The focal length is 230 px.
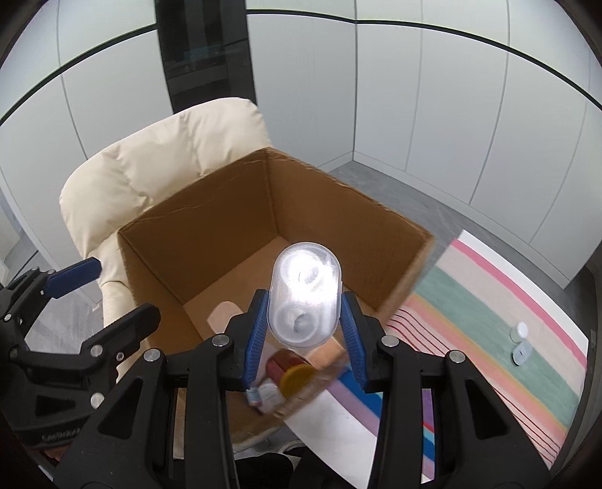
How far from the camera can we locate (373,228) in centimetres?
28.0

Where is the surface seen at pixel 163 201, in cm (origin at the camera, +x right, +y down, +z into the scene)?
(-19.4, -5.0, 28.3)

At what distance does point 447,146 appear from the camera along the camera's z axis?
1024 mm

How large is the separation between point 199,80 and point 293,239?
28.92 inches

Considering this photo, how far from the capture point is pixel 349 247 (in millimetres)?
340

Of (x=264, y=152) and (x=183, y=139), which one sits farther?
(x=183, y=139)

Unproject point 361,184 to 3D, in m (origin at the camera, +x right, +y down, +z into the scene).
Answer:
(0.382, -0.335, 1.407)

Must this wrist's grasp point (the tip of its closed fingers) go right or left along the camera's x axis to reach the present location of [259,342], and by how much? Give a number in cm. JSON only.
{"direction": "left", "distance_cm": 1.8}

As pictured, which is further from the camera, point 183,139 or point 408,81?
point 408,81

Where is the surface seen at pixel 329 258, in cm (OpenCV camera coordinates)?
(1.4, 1.1, 12.1)

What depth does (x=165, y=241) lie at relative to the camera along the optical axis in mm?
314

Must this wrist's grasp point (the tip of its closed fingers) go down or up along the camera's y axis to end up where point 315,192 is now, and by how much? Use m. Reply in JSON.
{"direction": "up", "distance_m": 0.101}

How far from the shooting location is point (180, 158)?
428mm

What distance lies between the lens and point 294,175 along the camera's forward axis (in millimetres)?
345

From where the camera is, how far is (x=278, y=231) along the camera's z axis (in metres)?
0.502

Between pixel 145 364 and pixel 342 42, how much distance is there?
4.899 ft

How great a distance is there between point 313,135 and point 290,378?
126.3 centimetres

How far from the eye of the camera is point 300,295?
11.3 centimetres

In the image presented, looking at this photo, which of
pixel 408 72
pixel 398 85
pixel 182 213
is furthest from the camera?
pixel 398 85

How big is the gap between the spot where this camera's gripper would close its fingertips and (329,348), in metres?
0.201

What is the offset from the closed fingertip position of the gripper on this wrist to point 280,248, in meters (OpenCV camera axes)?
(-0.045, -0.013, 0.357)

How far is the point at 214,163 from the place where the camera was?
46.6 cm

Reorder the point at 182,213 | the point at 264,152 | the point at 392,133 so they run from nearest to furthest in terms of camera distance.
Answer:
the point at 182,213
the point at 264,152
the point at 392,133

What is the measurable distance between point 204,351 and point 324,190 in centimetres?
27.4

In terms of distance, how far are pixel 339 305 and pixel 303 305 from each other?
0.062ft

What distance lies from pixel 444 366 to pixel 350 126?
1594 mm

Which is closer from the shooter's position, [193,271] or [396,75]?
[193,271]
